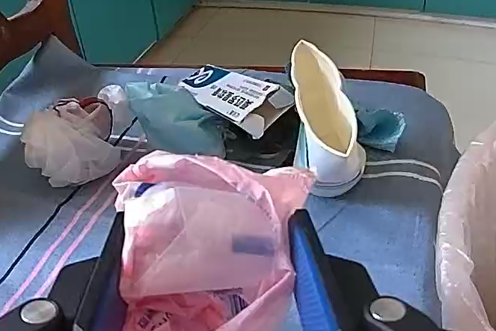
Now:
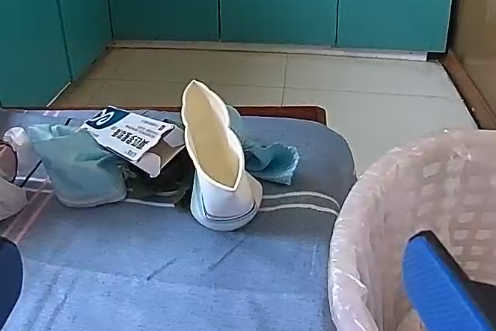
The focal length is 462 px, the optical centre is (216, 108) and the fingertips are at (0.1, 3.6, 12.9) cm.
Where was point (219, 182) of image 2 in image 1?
[331, 147]
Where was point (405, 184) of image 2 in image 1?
out of view
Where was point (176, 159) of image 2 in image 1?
[280, 120]
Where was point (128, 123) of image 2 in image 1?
[229, 83]
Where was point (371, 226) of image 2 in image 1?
[476, 199]
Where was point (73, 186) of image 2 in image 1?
[171, 145]
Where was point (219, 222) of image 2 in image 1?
[324, 187]
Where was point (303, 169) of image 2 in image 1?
[406, 136]
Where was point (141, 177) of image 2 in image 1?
[241, 139]
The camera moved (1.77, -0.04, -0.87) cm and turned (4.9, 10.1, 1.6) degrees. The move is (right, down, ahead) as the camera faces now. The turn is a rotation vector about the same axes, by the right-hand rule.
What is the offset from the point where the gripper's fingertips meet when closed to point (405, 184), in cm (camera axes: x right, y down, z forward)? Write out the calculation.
Same point in image 1: out of view, so can't triangulate
Depth ≈ 29.9 cm
Right of the camera ≈ 13.1 cm
Down from the camera ≈ 5.3 cm
From the fingertips = (right, down, depth) - fingertips = (13.1, 5.3, 29.9) - (0.1, 3.6, 12.9) = (13.0, 1.7, 17.0) cm
Between the fingers? no
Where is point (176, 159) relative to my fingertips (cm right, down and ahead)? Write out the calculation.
Same point in image 1: (280, 120)
Lens distortion: small
Without the rotation = (280, 120) rotated by (-4.9, -10.1, -1.6) degrees = (199, 159)
Parallax in x = 199 - 176 = 23 px
Pixels from centre = 199 - 216 = -17 px
Depth = (focal length · move right - pixels from centre · move ahead) / parallax = (462 · 1.77 - (-17) · (-0.87)) / 23 = (817.74 - 14.79) / 23 = 802.95 / 23 = 34.9 cm
Right of the camera = (x - centre x) · depth / focal length = (176 - 216) · 34.9 / 462 = -3.0 cm
Down from the camera = (y - centre y) · depth / focal length = (159 - 108) · 34.9 / 462 = 3.9 cm
From the fingertips = (right, down, depth) - fingertips = (-3.0, 3.9, 34.9) - (0.1, 3.6, 12.9) = (-3.1, 0.3, 22.0) cm
Between the fingers? no
